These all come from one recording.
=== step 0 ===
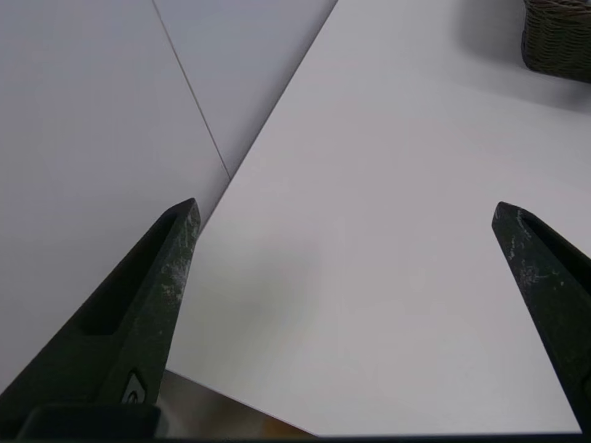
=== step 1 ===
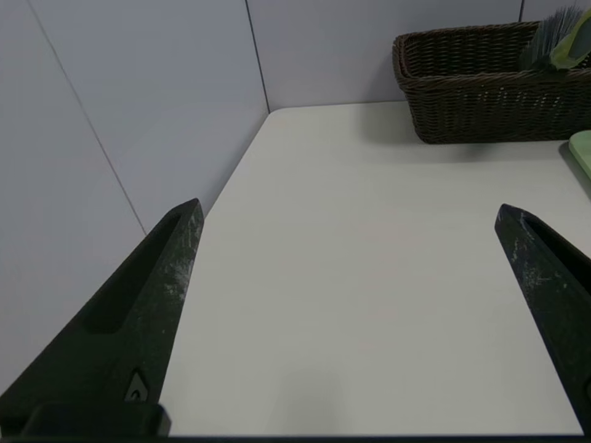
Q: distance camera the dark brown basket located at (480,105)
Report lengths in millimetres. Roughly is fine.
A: roughly 461 mm
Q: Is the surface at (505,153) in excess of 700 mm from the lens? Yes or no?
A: no
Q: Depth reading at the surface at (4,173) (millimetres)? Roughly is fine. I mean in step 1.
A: roughly 252 mm
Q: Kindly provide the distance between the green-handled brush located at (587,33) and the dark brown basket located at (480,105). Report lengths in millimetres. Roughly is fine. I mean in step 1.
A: roughly 123 mm
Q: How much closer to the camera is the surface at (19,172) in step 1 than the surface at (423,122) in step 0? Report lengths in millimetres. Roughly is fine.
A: 163 mm
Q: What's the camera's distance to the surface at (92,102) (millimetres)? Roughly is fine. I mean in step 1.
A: roughly 317 mm
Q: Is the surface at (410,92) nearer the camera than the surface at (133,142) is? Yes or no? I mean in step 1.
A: no
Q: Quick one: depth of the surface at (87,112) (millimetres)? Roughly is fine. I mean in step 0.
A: roughly 246 mm
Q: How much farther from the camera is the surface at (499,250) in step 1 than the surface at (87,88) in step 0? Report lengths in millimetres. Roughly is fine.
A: 109 mm
